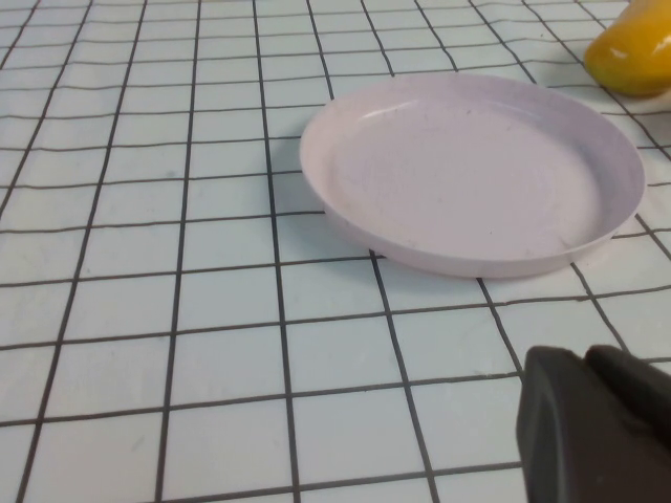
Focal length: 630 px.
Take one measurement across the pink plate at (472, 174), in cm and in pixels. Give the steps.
True size: about 17.5 cm
Edges: (300, 158), (643, 194)
Apparent size = sqrt((643 - 300)^2 + (194 - 158)^2) = 345 px
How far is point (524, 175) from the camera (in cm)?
35.5
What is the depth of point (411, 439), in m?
0.237
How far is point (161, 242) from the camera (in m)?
0.322
